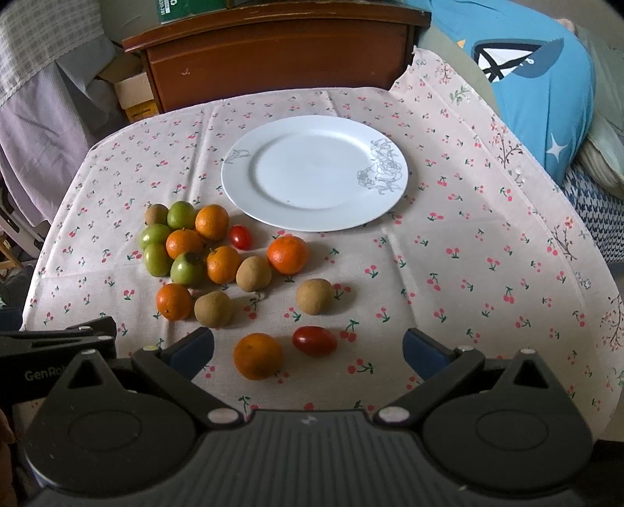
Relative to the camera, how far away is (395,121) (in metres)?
0.38

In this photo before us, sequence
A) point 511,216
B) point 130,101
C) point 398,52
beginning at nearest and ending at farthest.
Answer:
point 511,216
point 398,52
point 130,101

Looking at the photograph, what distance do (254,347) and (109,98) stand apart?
654mm

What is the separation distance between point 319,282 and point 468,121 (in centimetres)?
28.8

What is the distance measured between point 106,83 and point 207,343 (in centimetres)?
67.7

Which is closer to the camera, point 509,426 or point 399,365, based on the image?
point 509,426

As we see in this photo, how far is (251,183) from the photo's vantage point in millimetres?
295

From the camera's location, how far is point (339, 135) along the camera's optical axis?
343mm

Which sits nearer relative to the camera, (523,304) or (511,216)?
(523,304)

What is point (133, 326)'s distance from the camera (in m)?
0.21

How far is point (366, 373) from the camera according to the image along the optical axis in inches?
7.44

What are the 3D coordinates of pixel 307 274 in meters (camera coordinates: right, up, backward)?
(-0.001, -0.010, -0.239)

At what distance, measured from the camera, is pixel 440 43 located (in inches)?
11.99

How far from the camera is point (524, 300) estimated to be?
8.30 inches

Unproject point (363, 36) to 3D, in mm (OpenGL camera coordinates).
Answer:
(87, 359, -353)

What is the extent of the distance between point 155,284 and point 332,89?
0.40m

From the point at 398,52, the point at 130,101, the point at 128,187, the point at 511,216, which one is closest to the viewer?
the point at 511,216

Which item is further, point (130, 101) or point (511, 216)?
point (130, 101)

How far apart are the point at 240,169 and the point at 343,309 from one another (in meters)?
0.19

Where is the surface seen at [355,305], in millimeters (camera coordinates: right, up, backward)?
(36, -34, -221)

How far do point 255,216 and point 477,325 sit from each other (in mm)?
215

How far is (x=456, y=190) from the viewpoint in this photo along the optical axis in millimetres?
296

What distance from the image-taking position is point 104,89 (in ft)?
1.43
